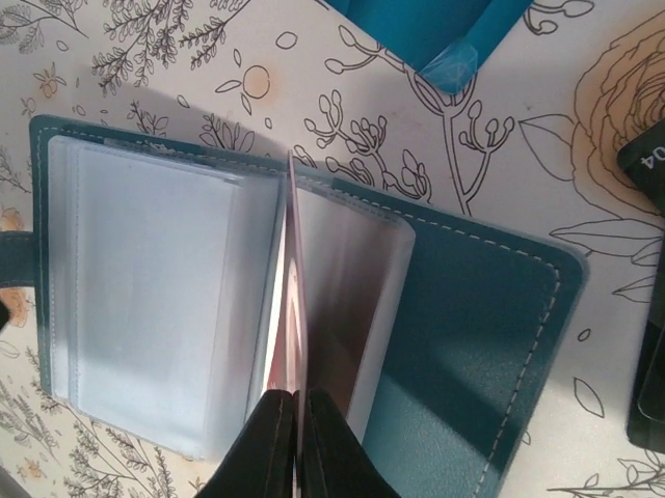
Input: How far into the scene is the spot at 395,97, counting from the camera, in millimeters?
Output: Approximately 108 millimeters.
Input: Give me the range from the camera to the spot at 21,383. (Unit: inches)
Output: Roughly 8.5 inches.
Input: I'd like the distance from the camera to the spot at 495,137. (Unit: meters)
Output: It's roughly 0.101 meters from the lens.
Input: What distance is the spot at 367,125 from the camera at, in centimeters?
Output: 11.3 centimeters from the camera.
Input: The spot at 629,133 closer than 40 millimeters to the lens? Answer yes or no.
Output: no
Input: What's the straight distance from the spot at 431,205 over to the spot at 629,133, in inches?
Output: Looks like 1.6 inches.
